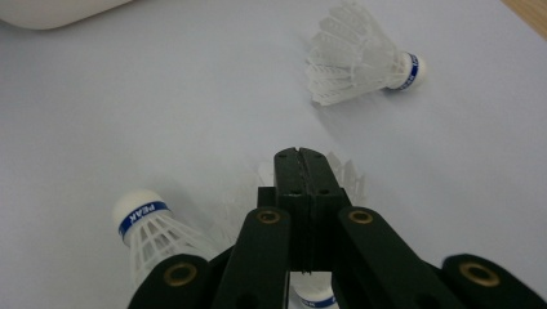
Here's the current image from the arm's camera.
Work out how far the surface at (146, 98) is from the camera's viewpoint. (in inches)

The depth is 7.2 in.

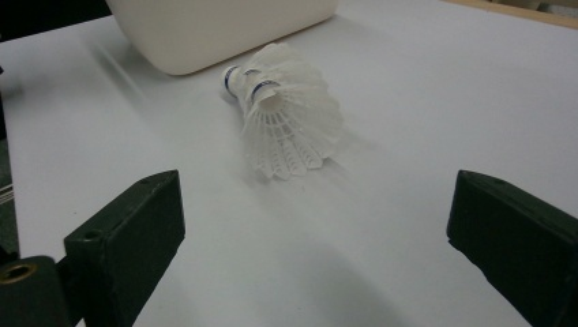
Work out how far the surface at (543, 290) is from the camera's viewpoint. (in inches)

The depth is 2.6 in.

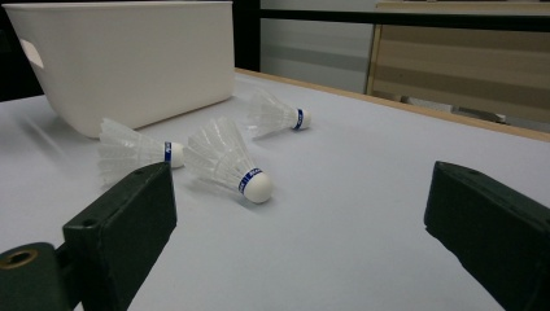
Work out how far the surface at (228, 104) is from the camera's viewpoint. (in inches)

The depth is 18.1 in.

